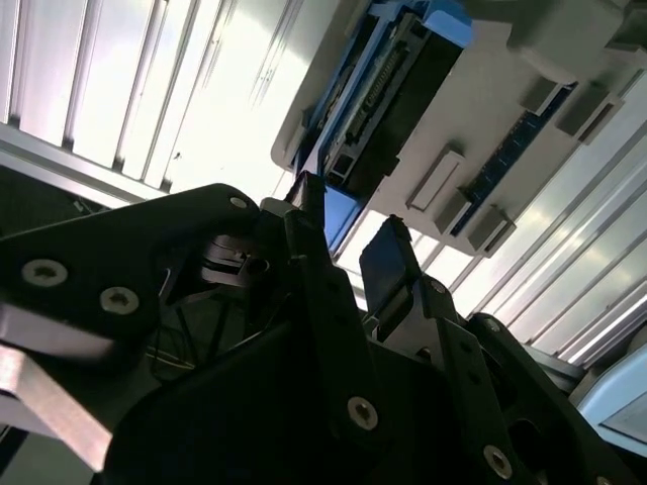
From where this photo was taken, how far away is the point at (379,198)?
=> I'd say 33.1 centimetres.
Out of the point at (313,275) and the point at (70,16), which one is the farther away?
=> The point at (70,16) is the more distant one.
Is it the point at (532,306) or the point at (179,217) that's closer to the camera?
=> The point at (179,217), I think.
